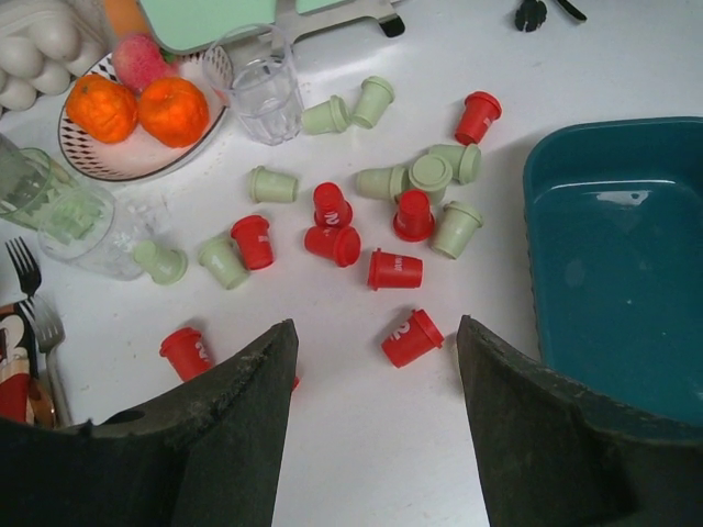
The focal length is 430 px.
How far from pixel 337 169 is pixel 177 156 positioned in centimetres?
17.8

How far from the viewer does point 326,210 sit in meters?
0.37

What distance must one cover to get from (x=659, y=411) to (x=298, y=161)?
37.1 cm

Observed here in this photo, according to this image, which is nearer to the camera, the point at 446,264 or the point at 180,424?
the point at 180,424

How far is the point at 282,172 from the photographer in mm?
440

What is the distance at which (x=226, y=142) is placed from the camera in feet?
1.54

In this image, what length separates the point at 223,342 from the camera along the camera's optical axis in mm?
383

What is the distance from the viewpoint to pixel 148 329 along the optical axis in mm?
401

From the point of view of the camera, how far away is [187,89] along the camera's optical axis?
1.429ft

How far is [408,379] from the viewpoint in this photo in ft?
1.12

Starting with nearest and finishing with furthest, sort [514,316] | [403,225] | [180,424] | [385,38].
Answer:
[180,424]
[514,316]
[403,225]
[385,38]

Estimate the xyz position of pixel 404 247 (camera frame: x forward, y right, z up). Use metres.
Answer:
(0.384, 0.047, 0.016)

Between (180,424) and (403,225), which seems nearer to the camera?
(180,424)

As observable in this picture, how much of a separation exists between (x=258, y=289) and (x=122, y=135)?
24.6 cm

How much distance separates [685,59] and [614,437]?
19.68 inches

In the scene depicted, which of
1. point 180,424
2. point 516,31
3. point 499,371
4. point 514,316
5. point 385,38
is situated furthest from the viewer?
point 385,38

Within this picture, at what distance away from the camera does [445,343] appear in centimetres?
34.6

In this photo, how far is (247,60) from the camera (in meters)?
0.49

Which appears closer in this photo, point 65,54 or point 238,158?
point 238,158

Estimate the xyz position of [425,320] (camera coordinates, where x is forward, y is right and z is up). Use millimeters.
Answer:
(324, 55, -41)

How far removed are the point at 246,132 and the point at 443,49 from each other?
0.23 metres

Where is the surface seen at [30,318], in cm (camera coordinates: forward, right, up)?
(41.8, -31.6, -5.3)

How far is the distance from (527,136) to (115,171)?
425mm
